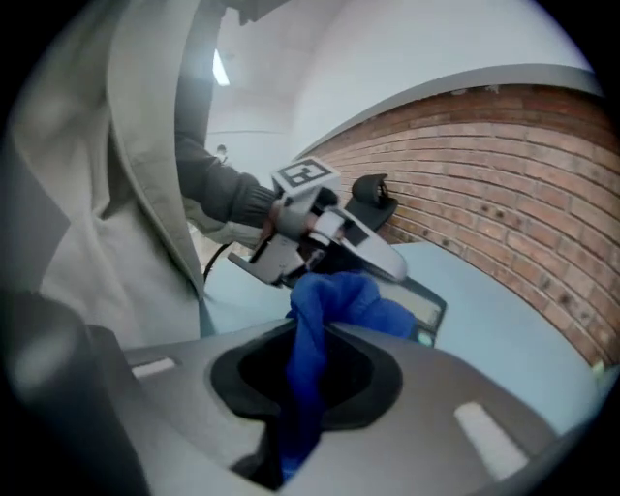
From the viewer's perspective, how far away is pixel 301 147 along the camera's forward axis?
2124mm

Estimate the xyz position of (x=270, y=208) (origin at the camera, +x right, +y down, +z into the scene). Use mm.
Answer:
(-46, -43, 159)

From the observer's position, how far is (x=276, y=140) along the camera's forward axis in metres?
2.877

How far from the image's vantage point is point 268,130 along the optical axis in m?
2.735

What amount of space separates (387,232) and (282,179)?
830mm

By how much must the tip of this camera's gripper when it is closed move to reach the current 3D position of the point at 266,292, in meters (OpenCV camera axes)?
(-0.073, 0.028, 0.143)

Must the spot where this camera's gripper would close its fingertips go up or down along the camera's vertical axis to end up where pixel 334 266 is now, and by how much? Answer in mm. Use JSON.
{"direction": "up", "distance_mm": 30}

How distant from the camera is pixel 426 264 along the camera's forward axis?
0.380m

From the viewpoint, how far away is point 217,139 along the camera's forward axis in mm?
2520

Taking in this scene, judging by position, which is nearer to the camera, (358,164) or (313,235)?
(313,235)

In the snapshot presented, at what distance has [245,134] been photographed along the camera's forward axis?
2642 mm

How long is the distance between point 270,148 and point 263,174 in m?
0.631

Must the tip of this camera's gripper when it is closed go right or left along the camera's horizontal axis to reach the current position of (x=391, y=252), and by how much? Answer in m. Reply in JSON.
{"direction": "right", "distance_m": 0.084}

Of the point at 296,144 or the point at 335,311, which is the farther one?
the point at 296,144

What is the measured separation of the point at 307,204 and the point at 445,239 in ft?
2.176

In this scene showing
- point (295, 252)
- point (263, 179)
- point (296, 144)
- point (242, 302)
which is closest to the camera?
point (295, 252)

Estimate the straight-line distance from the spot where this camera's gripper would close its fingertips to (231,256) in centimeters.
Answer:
9.3

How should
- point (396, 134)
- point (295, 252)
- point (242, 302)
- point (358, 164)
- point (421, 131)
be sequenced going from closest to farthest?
point (295, 252)
point (242, 302)
point (421, 131)
point (396, 134)
point (358, 164)

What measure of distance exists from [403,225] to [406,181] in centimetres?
23.2

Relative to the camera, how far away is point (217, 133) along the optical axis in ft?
8.044

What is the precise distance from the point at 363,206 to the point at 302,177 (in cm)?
73.9

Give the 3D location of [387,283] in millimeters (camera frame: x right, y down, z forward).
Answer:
(76, 37, 133)

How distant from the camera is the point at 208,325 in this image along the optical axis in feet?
0.557

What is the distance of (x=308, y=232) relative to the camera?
0.483ft

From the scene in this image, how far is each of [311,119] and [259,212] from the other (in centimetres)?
218.8

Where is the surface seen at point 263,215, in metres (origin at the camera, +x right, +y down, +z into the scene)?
(-0.056, -0.036, 0.161)

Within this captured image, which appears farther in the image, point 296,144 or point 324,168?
point 296,144
